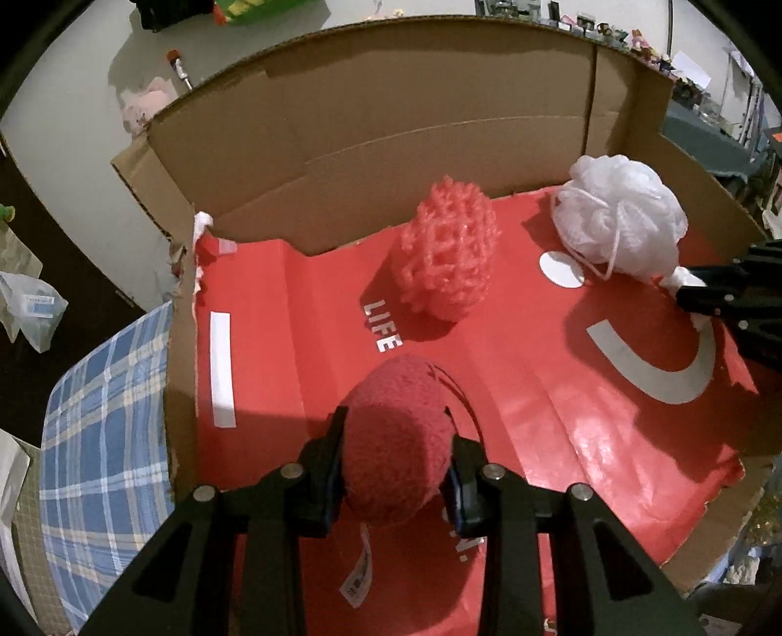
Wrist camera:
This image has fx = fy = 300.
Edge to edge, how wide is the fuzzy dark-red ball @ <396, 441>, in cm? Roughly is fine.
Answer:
My estimate is 3 cm.
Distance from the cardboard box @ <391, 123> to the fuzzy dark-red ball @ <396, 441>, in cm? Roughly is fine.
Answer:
approx 16 cm
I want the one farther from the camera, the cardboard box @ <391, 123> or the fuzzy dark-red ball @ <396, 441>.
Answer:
I'd go with the cardboard box.
